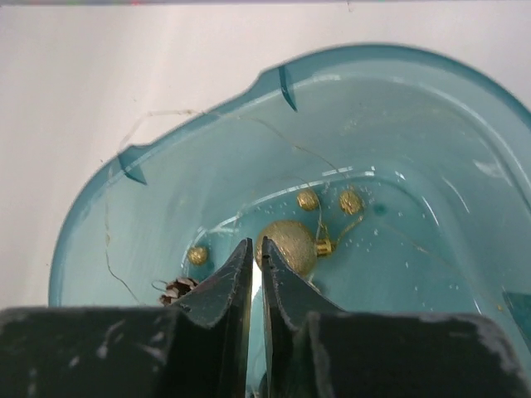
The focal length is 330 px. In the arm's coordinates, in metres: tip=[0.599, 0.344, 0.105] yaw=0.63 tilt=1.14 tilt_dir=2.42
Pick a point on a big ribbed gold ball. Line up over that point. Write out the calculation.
Big ribbed gold ball: pixel (294, 240)
Going straight down, the gripper lands at: (288, 250)
Gap right in the picture ≈ 0.003 m
Gap up in the picture ≈ 0.005 m
Picture right, in the arm's axes = (cos(yaw), sin(yaw)) = (cos(0.63), sin(0.63)) = (0.808, 0.589)
Picture up, in the arm's axes = (-sin(yaw), cos(yaw)) = (-0.589, 0.808)
Move = gap right * picture right + gap up * picture up = 0.003 * (0.808, 0.589) + 0.005 * (-0.589, 0.808) = (-0.001, 0.006) m
Goal = tip + move = (0.599, 0.344) + (-0.001, 0.006) = (0.598, 0.350) m
Length of the move = sqrt((-0.001)^2 + 0.006^2) = 0.006 m
Lined up before moving (within 0.02 m)? 0.006 < 0.02, so yes
